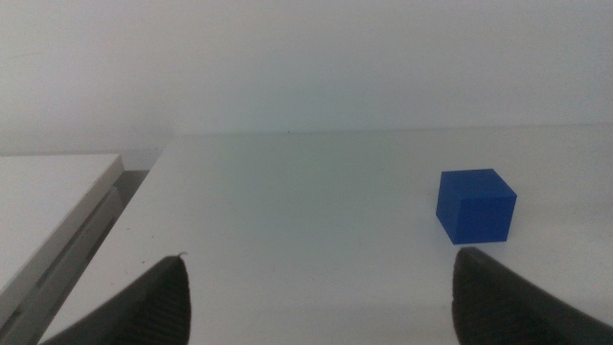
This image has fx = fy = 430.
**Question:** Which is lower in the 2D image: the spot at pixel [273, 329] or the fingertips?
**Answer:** The spot at pixel [273, 329].

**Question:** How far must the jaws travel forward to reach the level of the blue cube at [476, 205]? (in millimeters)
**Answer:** Approximately 245 millimeters.

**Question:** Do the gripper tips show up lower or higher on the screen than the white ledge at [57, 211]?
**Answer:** Lower.

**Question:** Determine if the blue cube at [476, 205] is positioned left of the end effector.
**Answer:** No.

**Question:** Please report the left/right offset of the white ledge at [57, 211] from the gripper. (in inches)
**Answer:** 10.6 inches to the left.

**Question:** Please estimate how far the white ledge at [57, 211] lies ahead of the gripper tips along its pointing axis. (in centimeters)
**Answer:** Approximately 32.2 centimeters.

